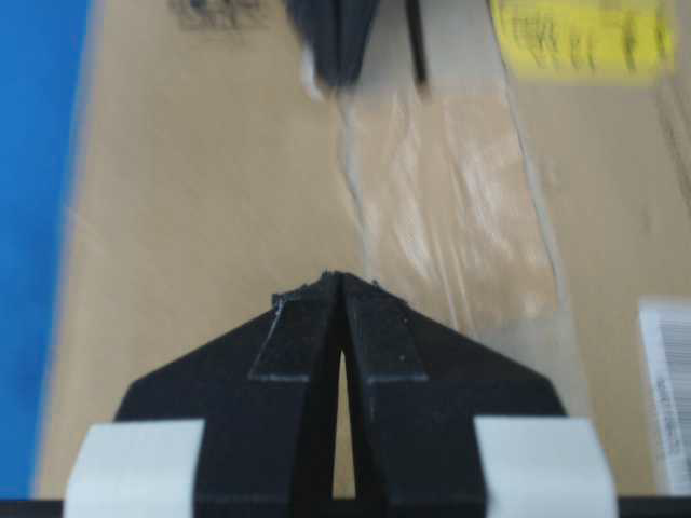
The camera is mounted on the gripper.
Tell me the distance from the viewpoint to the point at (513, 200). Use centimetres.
I'd estimate 21.3 centimetres.
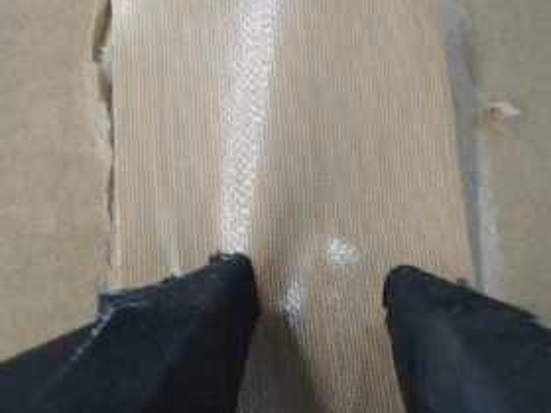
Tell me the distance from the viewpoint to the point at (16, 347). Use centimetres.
I'd estimate 17.0 centimetres.
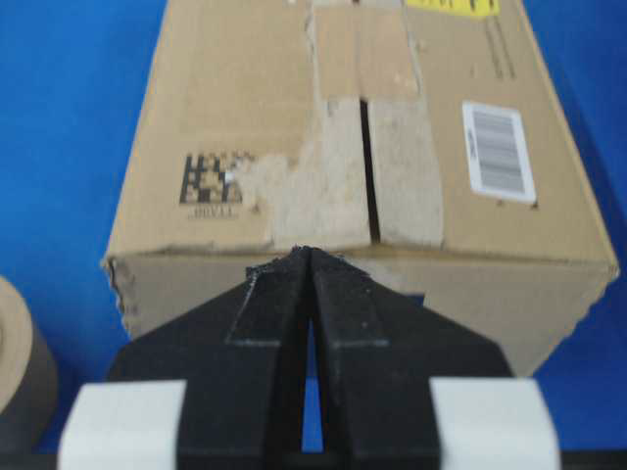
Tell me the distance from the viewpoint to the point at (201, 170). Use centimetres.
I'd estimate 27.5 centimetres.
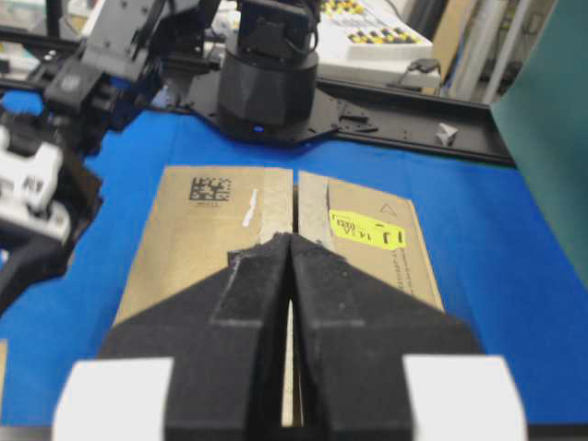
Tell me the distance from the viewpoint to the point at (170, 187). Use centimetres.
I'd estimate 45.6 centimetres.
